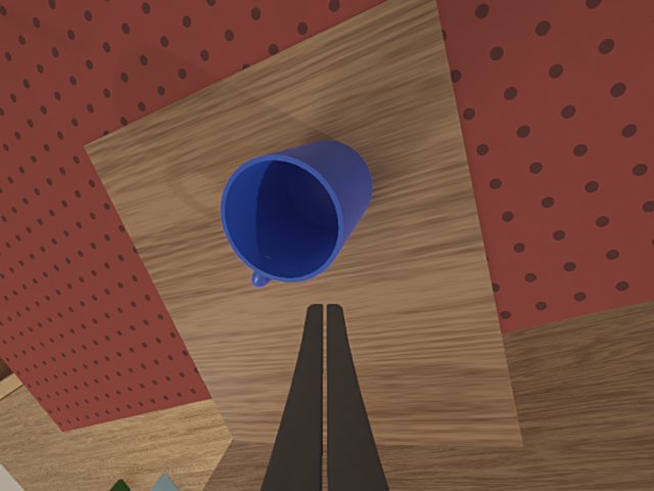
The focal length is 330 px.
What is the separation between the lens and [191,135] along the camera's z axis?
309 millimetres

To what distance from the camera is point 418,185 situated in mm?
269

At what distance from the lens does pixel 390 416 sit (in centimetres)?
36.5

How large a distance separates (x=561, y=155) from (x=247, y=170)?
0.220 meters

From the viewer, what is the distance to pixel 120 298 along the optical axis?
42.0 cm

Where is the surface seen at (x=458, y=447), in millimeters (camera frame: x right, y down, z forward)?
(232, 357, 583)

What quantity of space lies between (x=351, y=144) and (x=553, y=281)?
19.9 centimetres

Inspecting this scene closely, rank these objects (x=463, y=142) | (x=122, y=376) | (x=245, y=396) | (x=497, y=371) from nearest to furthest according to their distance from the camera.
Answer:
(x=463, y=142) → (x=497, y=371) → (x=245, y=396) → (x=122, y=376)

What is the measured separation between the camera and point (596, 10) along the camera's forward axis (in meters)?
0.204

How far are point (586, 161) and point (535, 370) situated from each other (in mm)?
567

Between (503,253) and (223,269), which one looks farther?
(223,269)

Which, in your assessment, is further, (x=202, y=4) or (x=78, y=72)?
(x=78, y=72)

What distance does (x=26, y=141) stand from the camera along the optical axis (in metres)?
0.369

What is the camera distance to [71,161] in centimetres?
36.1

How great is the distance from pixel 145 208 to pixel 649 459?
71.4 cm

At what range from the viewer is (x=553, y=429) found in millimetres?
536

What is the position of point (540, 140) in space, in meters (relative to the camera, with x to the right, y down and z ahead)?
(0.153, -0.075, 0.236)

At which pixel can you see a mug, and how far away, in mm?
(294, 209), 300 mm
